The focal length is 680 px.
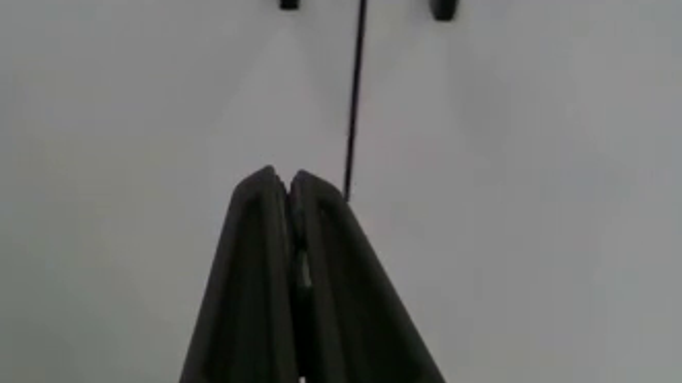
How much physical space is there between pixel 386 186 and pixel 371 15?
0.380 ft

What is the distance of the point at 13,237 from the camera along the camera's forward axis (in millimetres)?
478

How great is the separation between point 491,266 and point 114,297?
28.8 cm

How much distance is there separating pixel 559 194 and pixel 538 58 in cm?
9.8

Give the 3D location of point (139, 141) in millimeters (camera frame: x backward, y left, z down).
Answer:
(-426, 133, -32)

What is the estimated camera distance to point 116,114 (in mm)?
413

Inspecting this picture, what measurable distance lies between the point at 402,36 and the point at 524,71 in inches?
2.75

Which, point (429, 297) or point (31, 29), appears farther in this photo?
point (429, 297)

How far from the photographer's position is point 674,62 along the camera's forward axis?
0.386 meters

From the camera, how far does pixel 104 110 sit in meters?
0.411

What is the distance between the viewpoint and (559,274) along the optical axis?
485 millimetres

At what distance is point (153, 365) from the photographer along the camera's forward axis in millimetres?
572

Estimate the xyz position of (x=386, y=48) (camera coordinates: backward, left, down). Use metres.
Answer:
(-0.382, -0.023, -0.079)

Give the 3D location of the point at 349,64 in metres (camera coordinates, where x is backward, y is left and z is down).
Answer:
(-0.398, -0.003, -0.073)

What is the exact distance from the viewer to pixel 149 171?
441 millimetres

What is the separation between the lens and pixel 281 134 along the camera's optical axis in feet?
1.396

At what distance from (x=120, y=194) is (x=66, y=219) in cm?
5.1

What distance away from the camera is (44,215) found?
1.521 ft

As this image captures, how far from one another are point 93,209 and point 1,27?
0.142m

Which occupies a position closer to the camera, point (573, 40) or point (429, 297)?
point (573, 40)
